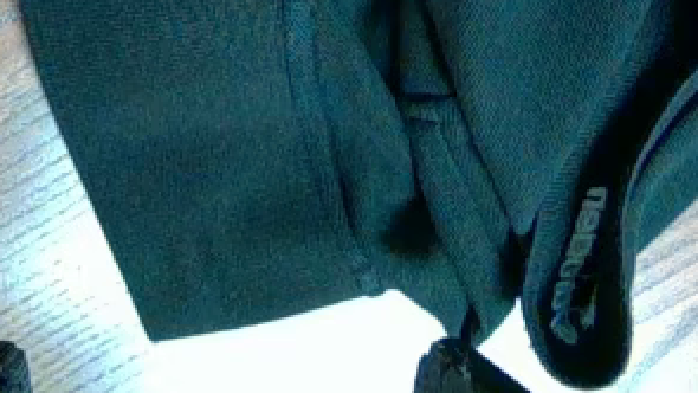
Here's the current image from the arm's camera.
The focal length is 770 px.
| camera range to pixel [126, 164] | 7.5 inches |
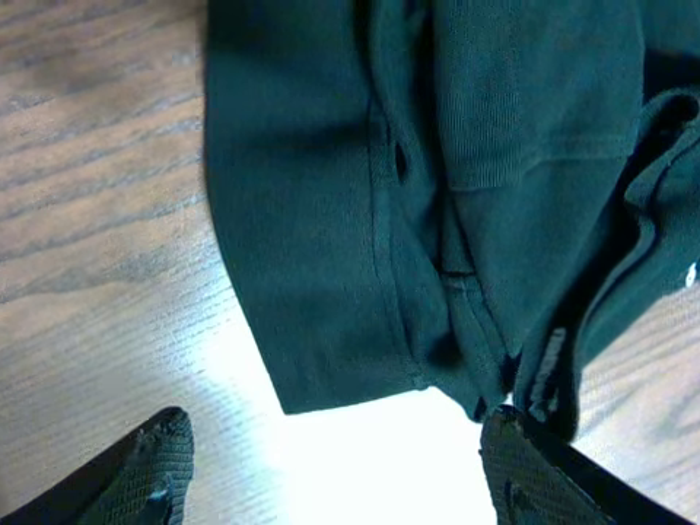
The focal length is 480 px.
| camera range to pixel [85, 54] | 6.0 inches |
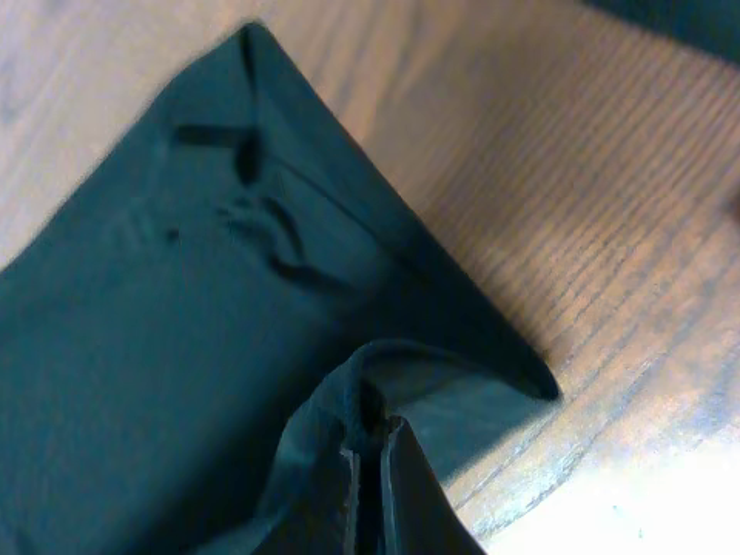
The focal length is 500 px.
| camera range to pixel [622, 122] | 7.3 inches |
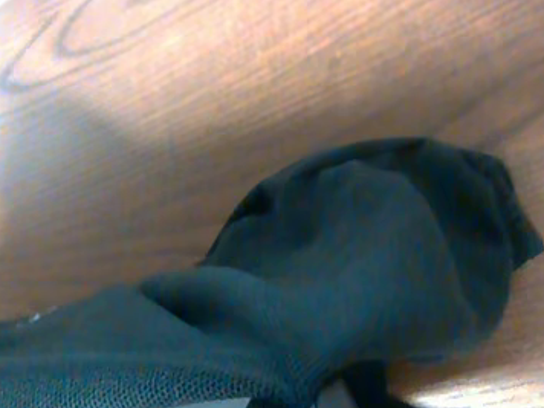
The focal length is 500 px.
| camera range to pixel [537, 77] | 9.9 inches |
